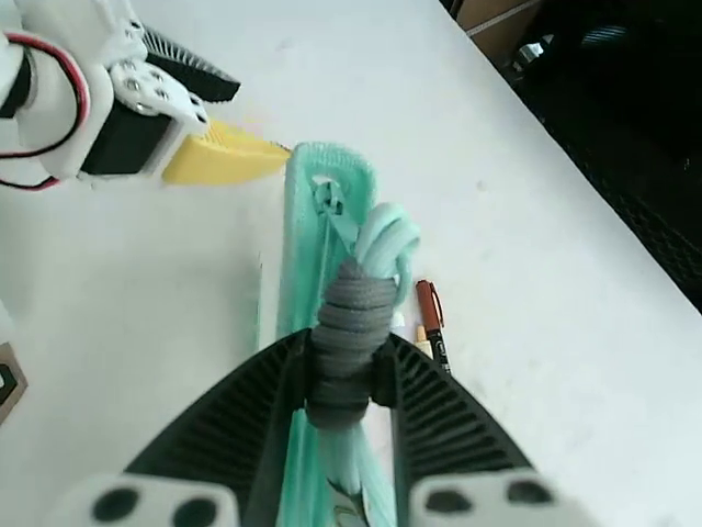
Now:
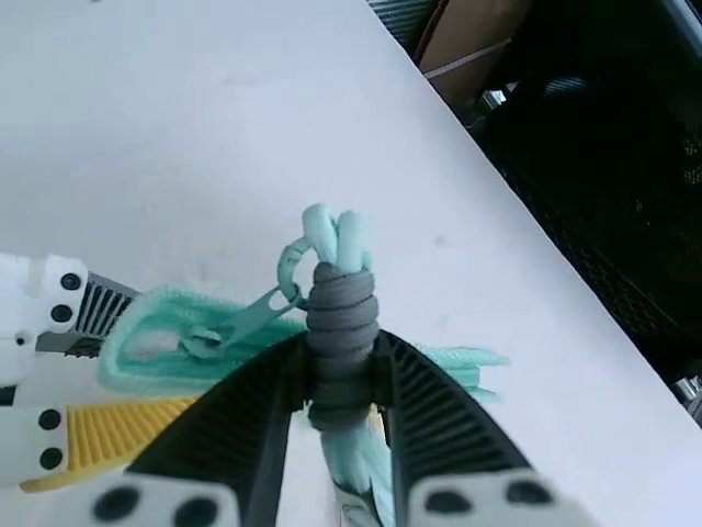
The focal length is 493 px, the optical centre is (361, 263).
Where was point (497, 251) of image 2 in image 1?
[540, 196]
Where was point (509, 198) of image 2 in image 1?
[552, 145]
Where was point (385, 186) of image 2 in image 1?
[430, 135]
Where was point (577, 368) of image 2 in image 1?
[619, 306]
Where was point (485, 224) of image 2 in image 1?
[528, 170]
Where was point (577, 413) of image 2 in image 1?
[619, 347]
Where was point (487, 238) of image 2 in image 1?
[530, 184]
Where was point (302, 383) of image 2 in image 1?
on the gripper
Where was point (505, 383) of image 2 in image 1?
[548, 318]
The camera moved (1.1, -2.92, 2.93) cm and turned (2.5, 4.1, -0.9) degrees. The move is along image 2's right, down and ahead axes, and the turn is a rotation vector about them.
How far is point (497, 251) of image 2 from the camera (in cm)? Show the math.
Same point in image 1: (540, 196)
Lens distortion: small
With the camera's turn undone = (540, 196) rotated by (-2.5, -4.1, 0.9) degrees = (501, 222)
Parallax in y = 222 − 251 = -29 px
Pixels from centre = 222 − 263 = -41 px
Depth = (focal length × move down − pixels from centre × move ahead) / parallax = (493 × (-2.92) − (-41) × 2.93) / (-29) = (-1439.56 − (-120.13)) / (-29) = -1319.43 / (-29) = 45.5 cm
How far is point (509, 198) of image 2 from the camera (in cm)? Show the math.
Same point in image 1: (552, 145)
Lens distortion: small
With the camera's turn undone = (552, 145) rotated by (-2.5, -4.1, 0.9) degrees = (513, 173)
Parallax in y = 173 − 198 = -25 px
Pixels from centre = 173 − 263 = -90 px
Depth = (focal length × move down − pixels from centre × move ahead) / parallax = (493 × (-2.92) − (-90) × 2.93) / (-25) = (-1439.56 − (-263.7)) / (-25) = -1175.86 / (-25) = 47.0 cm
